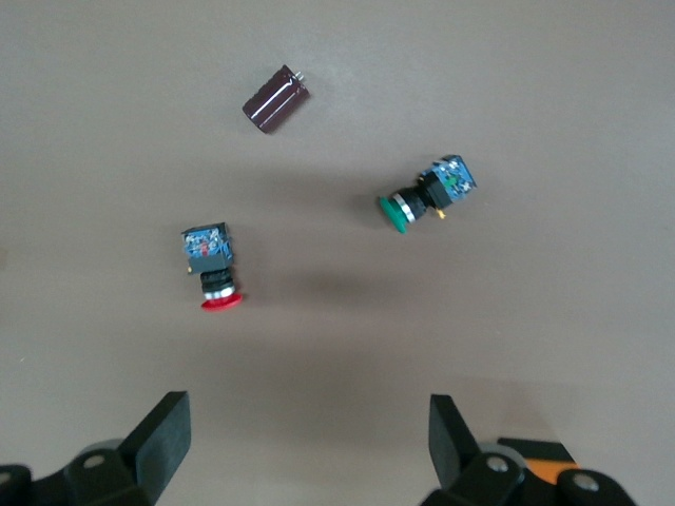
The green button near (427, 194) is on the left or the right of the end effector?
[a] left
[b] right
[b]
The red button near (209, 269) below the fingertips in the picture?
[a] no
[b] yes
[a]
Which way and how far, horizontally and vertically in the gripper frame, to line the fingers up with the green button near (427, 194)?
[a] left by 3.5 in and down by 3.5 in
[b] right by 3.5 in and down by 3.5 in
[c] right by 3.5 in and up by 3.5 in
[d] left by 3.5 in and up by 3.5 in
[c]
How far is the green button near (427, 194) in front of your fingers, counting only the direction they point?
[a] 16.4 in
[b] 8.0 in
[b]
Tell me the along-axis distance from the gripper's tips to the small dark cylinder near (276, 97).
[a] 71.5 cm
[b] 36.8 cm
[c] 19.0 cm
[c]
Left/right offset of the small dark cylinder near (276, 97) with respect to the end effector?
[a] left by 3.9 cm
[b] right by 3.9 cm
[a]
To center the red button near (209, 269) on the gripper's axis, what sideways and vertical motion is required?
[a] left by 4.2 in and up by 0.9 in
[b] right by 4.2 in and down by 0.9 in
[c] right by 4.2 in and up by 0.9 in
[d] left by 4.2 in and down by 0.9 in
[a]
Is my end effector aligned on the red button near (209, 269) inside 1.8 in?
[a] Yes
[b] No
[b]
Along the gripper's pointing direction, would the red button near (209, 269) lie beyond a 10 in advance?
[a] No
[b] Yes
[a]
